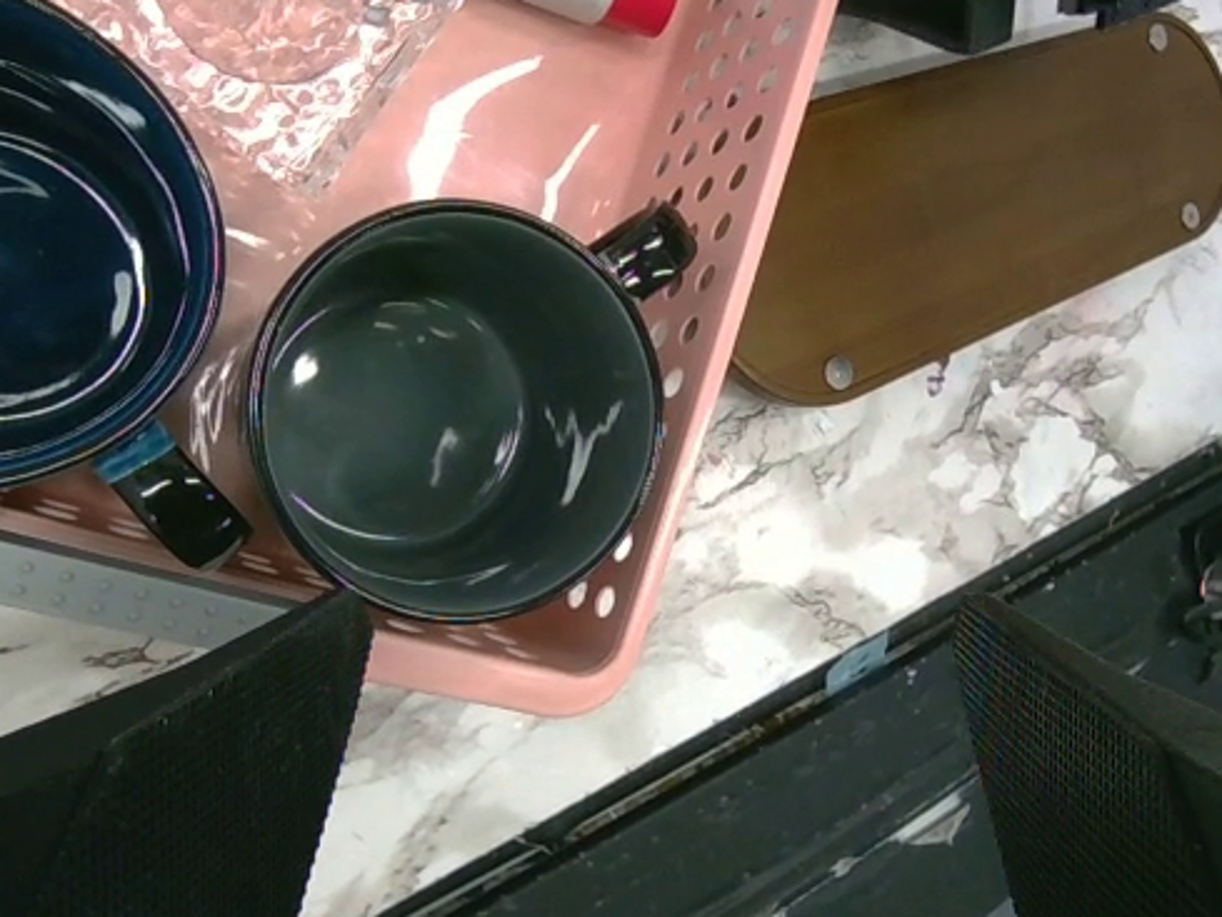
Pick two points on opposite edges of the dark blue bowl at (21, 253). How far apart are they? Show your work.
Physical span ~ 7.9 cm
Opposite edges: (59, 13), (59, 468)
Apparent span = 468 - 13 = 455 px
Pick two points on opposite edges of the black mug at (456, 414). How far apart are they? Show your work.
Physical span ~ 8.9 cm
Opposite edges: (304, 262), (601, 559)
Apparent span = sqrt((601 - 304)**2 + (559 - 262)**2) = 420 px
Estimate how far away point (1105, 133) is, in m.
0.409
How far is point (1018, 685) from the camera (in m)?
0.123
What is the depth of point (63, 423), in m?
0.230
